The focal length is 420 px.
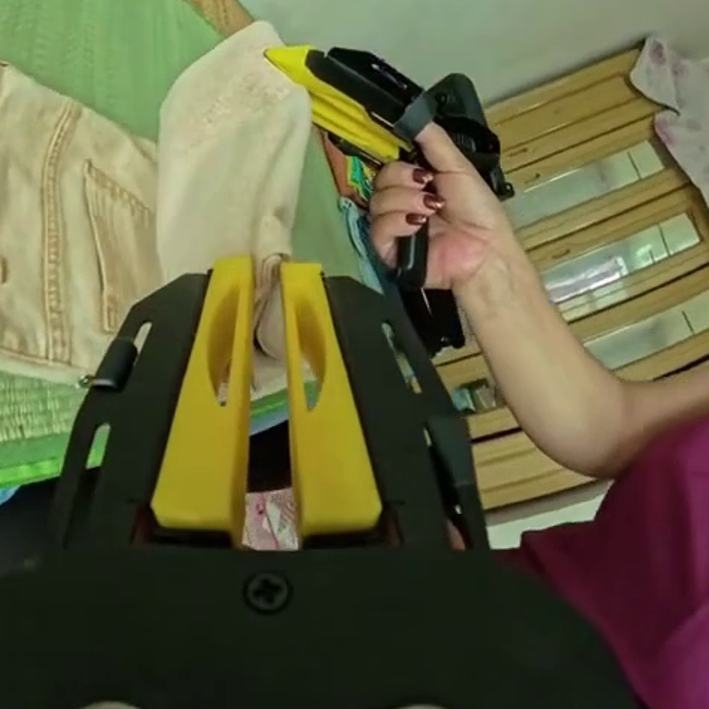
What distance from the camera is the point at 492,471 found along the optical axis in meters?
3.428

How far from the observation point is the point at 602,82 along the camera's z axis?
8.492ft

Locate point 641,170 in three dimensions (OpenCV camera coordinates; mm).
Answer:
(2281, -1268, 2679)

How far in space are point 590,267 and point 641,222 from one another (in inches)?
20.89

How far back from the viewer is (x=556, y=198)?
2.967 m

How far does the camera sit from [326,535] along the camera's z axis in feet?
0.231

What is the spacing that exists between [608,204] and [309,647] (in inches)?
140.38

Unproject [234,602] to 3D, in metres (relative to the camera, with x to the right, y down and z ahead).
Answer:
(-0.015, 0.035, 0.052)

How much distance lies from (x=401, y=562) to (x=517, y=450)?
359.9 cm

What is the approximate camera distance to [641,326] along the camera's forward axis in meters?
2.910

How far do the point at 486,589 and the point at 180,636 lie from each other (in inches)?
1.68

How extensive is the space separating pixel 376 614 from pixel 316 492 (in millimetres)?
25

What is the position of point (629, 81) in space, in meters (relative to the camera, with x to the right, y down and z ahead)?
(2.295, -1.967, 2.515)

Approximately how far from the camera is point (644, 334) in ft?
9.537

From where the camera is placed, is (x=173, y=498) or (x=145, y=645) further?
(x=173, y=498)

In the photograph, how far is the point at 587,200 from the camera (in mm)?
2868

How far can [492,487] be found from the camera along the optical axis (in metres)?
3.448

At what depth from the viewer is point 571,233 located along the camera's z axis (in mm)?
2975

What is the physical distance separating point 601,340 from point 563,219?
0.957 meters
